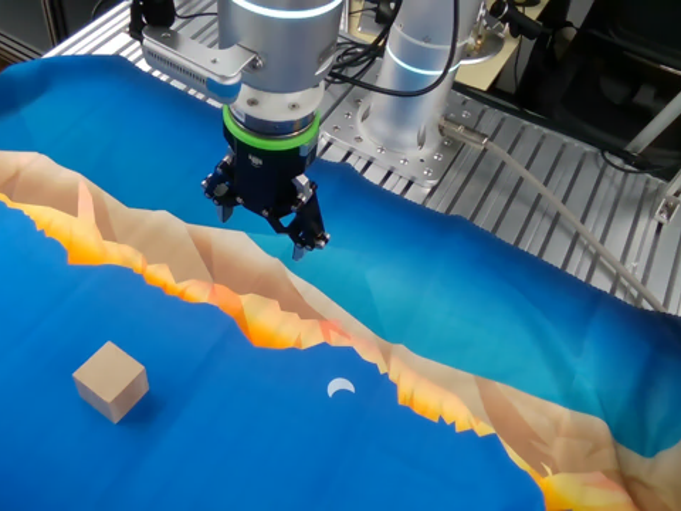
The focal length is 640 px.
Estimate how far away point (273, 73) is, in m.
0.505
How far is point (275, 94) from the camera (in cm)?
52.2
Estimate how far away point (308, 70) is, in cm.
51.1
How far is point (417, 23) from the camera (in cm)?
96.3
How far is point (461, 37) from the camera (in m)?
0.982
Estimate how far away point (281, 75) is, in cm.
50.7
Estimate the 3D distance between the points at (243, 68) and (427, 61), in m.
0.568
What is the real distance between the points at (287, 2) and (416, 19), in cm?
56.4
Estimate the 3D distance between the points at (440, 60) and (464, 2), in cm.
9.9
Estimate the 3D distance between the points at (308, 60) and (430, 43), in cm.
53.8
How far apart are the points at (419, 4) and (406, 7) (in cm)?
2.7
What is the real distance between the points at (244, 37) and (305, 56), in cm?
4.8
